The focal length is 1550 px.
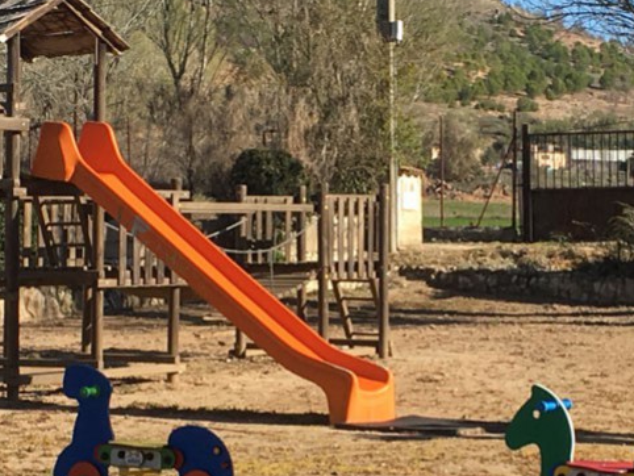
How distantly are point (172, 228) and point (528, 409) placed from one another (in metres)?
7.28

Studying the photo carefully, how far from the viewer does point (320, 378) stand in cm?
1177

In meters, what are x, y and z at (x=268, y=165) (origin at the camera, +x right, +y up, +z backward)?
(-0.80, 1.22, -26.22)

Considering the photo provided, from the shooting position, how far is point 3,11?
46.3 ft

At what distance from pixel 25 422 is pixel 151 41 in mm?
38415

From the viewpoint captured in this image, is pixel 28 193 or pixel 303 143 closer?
pixel 28 193

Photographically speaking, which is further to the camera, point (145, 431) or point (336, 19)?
point (336, 19)

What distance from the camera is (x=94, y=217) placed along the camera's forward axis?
44.6ft

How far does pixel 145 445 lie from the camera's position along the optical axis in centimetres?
694

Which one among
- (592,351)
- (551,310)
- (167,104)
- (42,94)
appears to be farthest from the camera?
(167,104)

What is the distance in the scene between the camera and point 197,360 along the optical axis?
15.8 m

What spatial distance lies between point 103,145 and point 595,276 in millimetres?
11723

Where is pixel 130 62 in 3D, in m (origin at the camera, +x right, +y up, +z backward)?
(-5.42, 5.10, -45.77)

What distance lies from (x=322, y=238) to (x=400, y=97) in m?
20.6

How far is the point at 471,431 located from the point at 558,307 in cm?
1181

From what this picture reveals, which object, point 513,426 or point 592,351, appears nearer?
point 513,426

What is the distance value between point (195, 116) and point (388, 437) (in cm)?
2548

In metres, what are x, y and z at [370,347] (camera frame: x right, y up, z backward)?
(0.58, -1.20, -16.95)

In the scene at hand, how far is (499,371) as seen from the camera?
14.8 meters

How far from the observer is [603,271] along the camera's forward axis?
2361 centimetres

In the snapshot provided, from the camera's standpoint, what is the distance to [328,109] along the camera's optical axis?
3022 centimetres

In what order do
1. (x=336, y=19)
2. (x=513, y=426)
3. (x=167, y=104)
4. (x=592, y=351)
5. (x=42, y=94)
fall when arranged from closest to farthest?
(x=513, y=426), (x=592, y=351), (x=42, y=94), (x=336, y=19), (x=167, y=104)

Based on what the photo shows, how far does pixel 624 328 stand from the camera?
19.0 m
